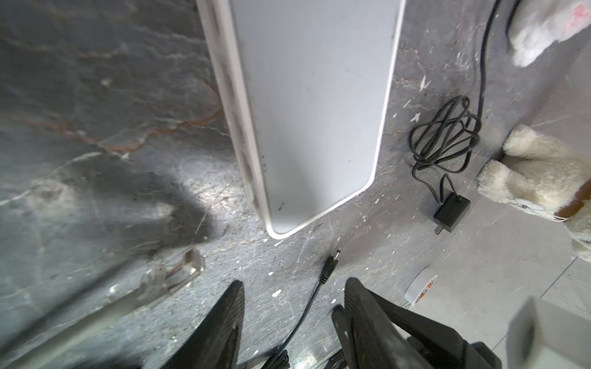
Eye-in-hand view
which way to nudge the arm for the black adapter, left or right
Answer:
Right
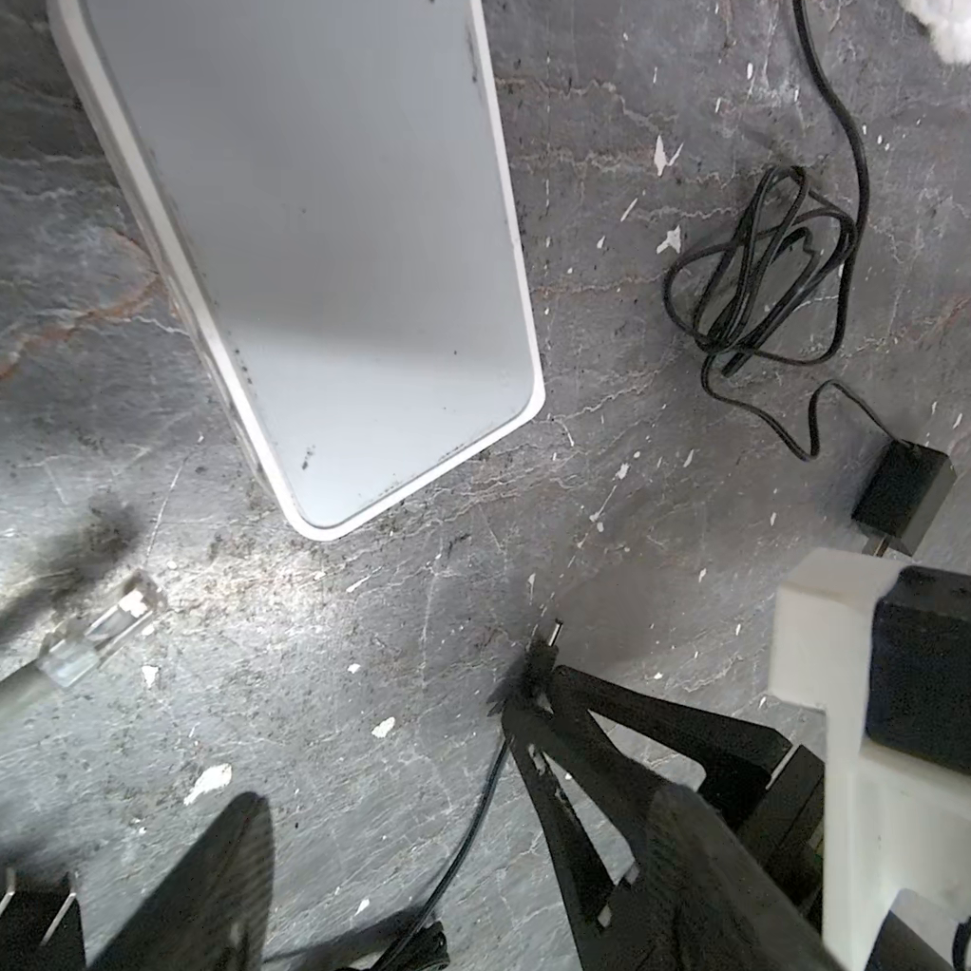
which way to nudge the arm for the black adapter at (904, 494), left or right
Answer:
Right
